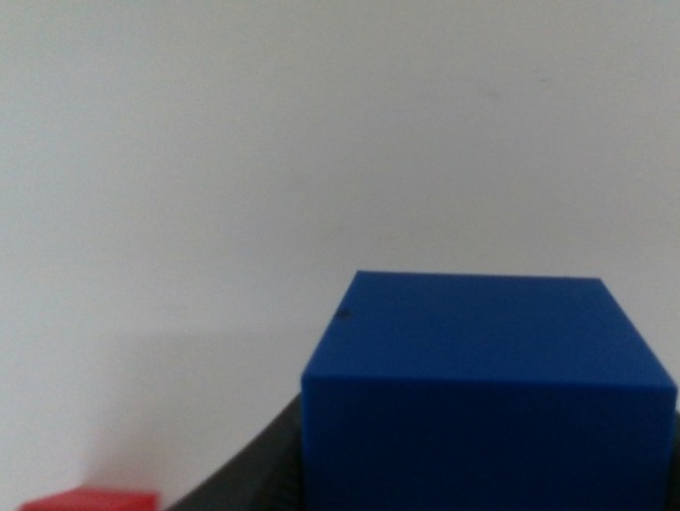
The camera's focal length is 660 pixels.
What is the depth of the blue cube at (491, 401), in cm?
10.5
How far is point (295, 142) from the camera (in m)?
0.409
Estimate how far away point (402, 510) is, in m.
0.111
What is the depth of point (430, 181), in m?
0.397
